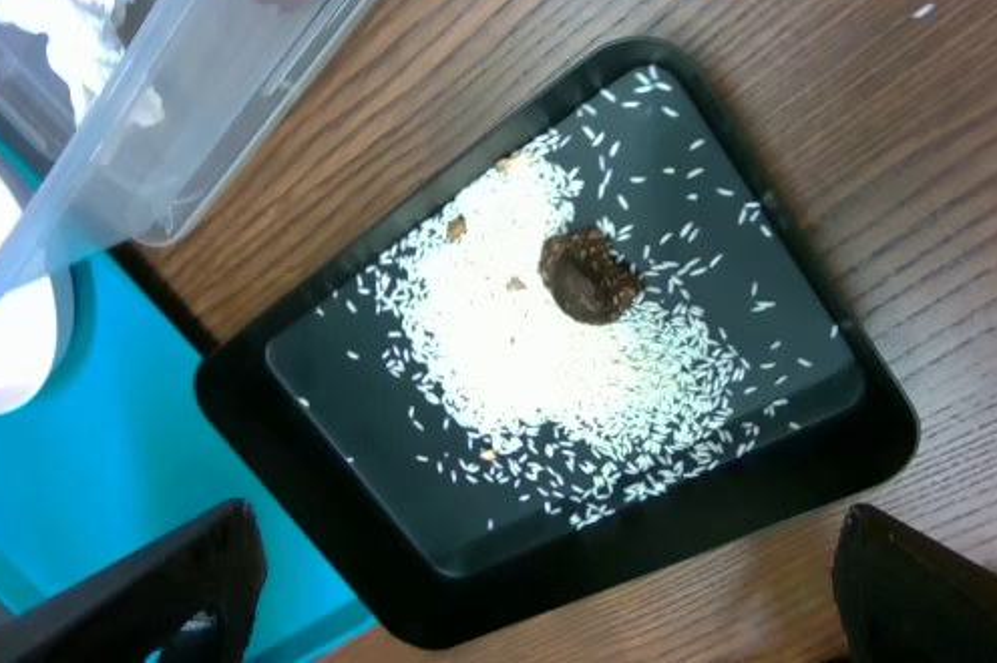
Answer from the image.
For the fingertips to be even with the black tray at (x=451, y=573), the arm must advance 192 millimeters.
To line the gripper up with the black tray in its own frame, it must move 217 millimeters down.
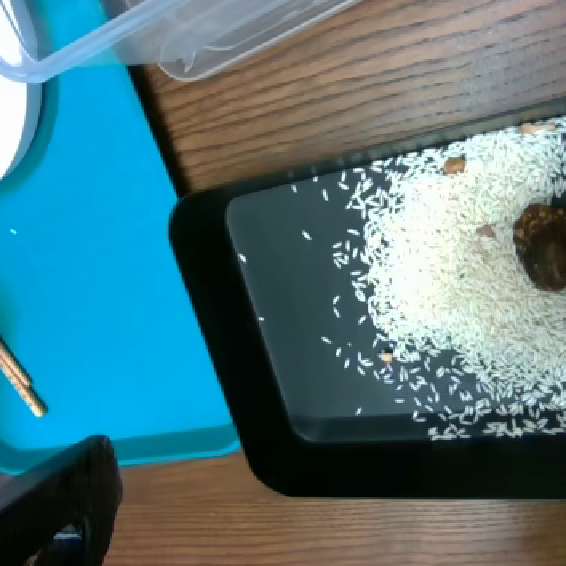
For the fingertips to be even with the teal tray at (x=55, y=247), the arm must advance 260 millimeters.
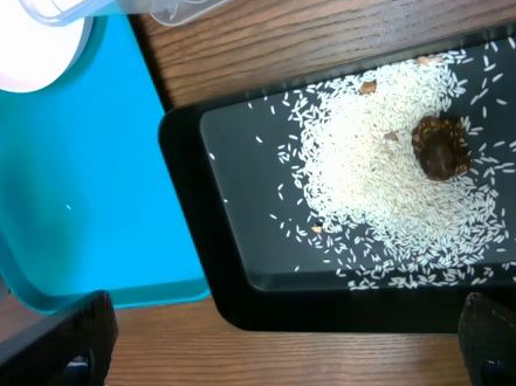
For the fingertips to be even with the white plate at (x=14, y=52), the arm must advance 277 millimeters.
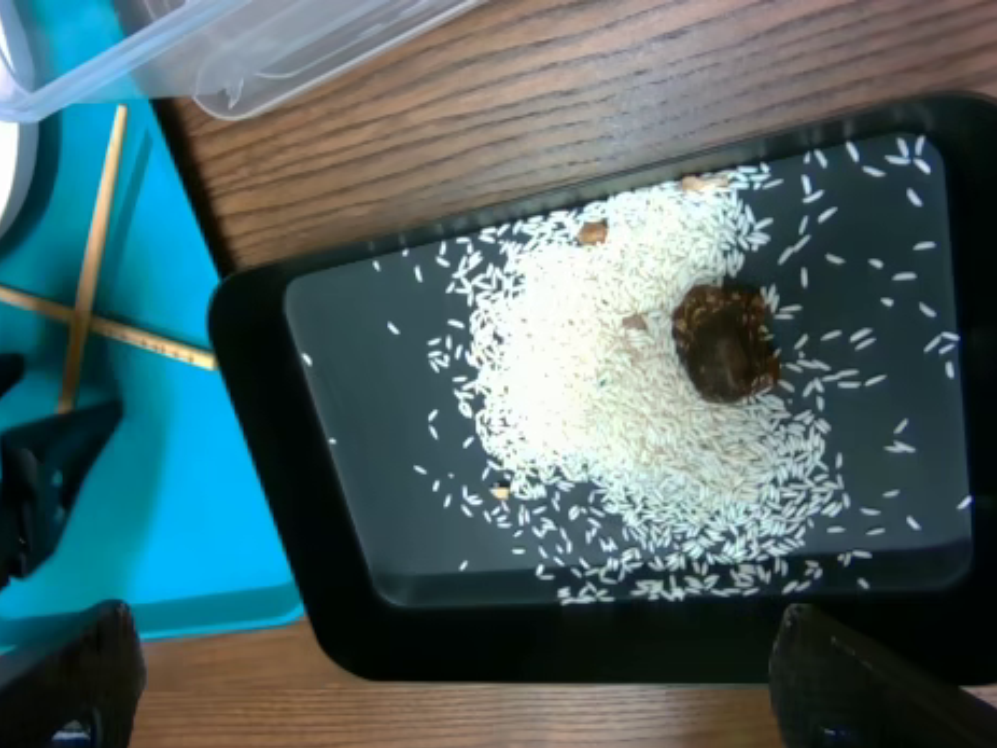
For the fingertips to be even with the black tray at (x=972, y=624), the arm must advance 115 millimeters.
